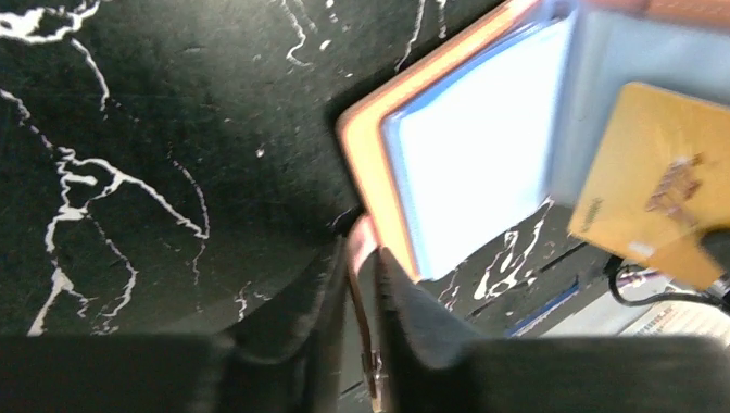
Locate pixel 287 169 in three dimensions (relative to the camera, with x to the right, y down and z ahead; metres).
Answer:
(-0.020, -0.010, 0.121)

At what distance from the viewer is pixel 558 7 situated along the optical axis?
0.431ft

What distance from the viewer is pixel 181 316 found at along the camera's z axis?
13.3 cm

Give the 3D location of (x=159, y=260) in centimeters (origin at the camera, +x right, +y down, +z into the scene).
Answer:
(-5.1, 1.3, 11.6)

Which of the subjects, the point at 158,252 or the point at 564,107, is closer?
the point at 158,252

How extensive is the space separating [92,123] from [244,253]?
0.186 feet

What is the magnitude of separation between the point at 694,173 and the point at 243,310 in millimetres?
148

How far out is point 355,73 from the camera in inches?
4.48

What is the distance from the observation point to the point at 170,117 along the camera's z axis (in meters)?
0.094

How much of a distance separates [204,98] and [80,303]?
5.8cm

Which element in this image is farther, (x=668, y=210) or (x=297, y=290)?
(x=668, y=210)

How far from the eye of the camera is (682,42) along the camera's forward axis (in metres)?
0.123

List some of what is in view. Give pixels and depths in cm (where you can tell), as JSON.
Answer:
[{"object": "gold card", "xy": [694, 184], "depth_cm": 14.9}, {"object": "clear sleeves", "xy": [478, 161]}, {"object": "holder", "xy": [363, 140], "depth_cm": 12.3}]

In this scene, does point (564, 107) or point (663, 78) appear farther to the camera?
point (564, 107)

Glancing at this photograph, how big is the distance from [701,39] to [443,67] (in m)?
0.067

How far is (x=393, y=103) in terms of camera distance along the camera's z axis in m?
0.121

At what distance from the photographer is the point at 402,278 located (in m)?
0.110

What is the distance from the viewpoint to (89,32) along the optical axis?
0.249ft
